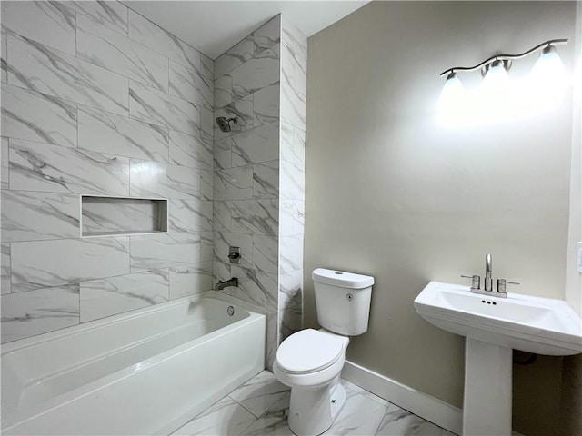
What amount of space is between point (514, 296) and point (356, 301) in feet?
2.58

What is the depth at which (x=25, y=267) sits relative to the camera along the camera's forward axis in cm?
140

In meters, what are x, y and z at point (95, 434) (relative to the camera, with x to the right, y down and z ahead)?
(-0.86, 0.95, 1.08)

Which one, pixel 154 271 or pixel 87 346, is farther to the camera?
pixel 154 271

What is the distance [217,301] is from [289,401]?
982 mm

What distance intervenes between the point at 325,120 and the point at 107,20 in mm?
1635

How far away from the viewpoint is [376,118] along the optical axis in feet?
5.53

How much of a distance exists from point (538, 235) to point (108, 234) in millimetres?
2536

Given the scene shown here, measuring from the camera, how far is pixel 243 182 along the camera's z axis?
2.06 m

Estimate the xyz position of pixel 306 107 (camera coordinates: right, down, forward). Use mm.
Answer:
(125, -917, 2053)

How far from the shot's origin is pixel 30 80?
1.41 meters

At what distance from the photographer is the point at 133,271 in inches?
71.8

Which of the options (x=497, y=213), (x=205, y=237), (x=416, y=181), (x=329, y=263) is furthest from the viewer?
(x=205, y=237)

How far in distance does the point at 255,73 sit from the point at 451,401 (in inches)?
101

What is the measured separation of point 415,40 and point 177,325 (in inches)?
105

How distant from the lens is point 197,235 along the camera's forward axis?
223 centimetres

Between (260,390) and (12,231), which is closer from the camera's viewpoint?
(12,231)

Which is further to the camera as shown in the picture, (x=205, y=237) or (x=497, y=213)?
(x=205, y=237)

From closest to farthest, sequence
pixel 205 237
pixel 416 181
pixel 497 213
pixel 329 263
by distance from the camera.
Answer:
pixel 497 213 < pixel 416 181 < pixel 329 263 < pixel 205 237

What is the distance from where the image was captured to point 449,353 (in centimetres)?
140

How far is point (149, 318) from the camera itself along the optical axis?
1860 mm

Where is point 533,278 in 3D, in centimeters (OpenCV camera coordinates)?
(116, 29, 119)

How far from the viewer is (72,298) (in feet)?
5.11
